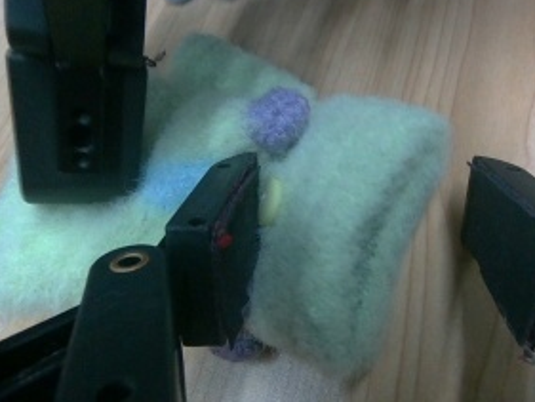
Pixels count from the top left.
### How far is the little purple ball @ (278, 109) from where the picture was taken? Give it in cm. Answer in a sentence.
Judging by eye, the little purple ball @ (278, 109) is 10.2 cm from the camera.

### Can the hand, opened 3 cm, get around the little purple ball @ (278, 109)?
yes

